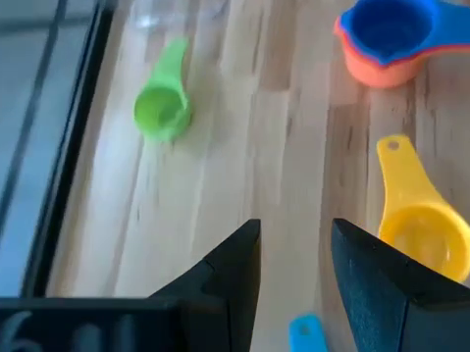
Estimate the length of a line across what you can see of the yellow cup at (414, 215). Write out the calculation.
Real span ~ 10.3 cm
Endpoints: (382, 172), (462, 280)
Apparent span = sqrt((462 - 382)**2 + (280 - 172)**2) = 134 px
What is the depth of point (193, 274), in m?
0.067
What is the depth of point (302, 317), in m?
0.297
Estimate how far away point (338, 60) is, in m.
0.353
